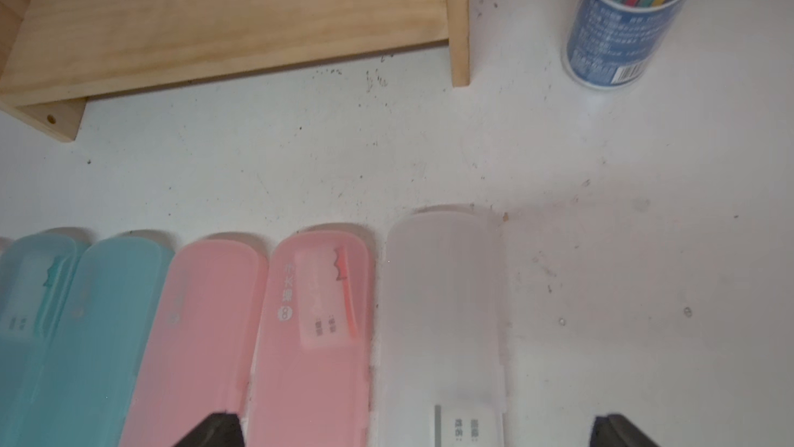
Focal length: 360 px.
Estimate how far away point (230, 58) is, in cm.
27.2
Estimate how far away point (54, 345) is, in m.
0.276
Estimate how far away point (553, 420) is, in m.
0.225
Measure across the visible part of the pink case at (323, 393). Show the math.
Real span ≈ 8.1 cm
Endpoints: (253, 390), (368, 396)
Span in pixels = √((368 − 253)² + (396 − 390)²) = 115 px
